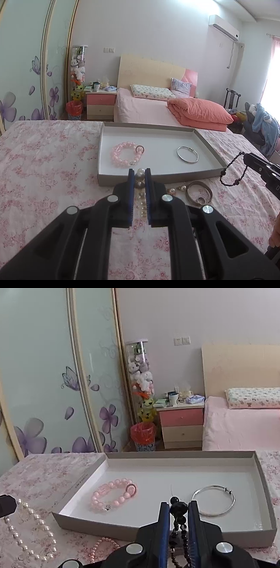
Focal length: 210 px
the depth at the bed seen at (244,430)?
(A) 1.3 m (B) 2.7 m
Answer:
A
Could you check which is nearer to the camera, the spot at pixel (84,515) or the spot at pixel (178,410)?
(A) the spot at pixel (84,515) (B) the spot at pixel (178,410)
Answer:
A
If I'm looking through this camera, how far away is the spot at pixel (236,539)?
(A) 0.2 m (B) 0.4 m
Answer:
A
Say the depth of the spot at pixel (243,378).
(A) 1.1 m (B) 3.4 m (C) 2.0 m (D) 6.0 m
Answer:
C
How far is the spot at pixel (246,372) from me, looking through this camera?
(A) 1.9 m (B) 0.6 m (C) 1.1 m (D) 3.4 m
Answer:
A
